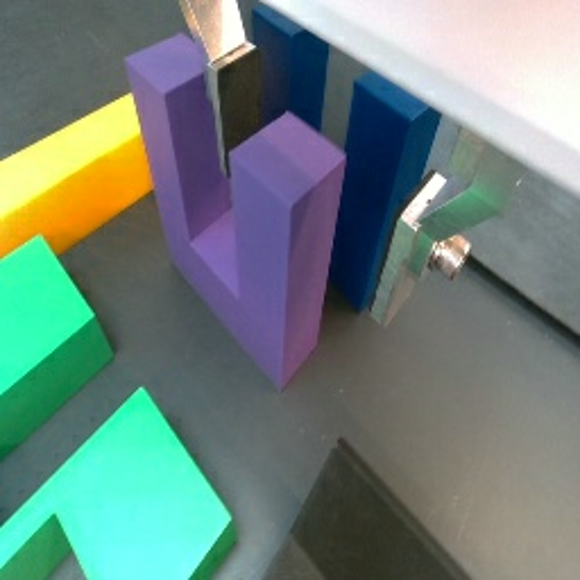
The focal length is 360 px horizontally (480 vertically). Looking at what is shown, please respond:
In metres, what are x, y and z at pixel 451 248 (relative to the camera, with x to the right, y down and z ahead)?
(0.057, -0.011, 0.120)

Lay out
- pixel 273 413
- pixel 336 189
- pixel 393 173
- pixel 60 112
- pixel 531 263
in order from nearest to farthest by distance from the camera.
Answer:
1. pixel 336 189
2. pixel 393 173
3. pixel 273 413
4. pixel 531 263
5. pixel 60 112

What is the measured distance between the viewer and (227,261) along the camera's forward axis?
0.19 metres

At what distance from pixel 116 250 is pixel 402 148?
18.4cm

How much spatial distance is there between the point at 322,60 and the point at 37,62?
225 mm

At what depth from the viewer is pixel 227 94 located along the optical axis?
15.9 centimetres

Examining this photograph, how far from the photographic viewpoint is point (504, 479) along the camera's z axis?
0.18 meters

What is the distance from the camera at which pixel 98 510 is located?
5.22 inches

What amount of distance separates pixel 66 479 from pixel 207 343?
0.09 metres

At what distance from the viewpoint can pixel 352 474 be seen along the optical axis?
0.14 metres

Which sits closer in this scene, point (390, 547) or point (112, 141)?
point (390, 547)

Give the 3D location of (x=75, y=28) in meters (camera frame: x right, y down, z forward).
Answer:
(-0.166, -0.159, 0.282)

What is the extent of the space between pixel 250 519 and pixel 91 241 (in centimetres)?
17.2

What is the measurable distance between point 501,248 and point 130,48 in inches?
12.51

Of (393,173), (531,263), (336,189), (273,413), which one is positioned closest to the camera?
(336,189)

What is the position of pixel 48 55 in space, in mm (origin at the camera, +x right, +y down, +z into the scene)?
(-181, -137, 271)

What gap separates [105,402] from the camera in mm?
185

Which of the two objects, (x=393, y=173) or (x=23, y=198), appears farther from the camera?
(x=23, y=198)

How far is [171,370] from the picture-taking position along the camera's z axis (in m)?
0.20

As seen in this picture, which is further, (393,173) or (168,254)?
(168,254)

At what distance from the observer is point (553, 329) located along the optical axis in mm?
220

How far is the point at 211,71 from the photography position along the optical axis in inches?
6.01

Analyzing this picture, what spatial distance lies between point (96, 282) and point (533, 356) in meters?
0.27
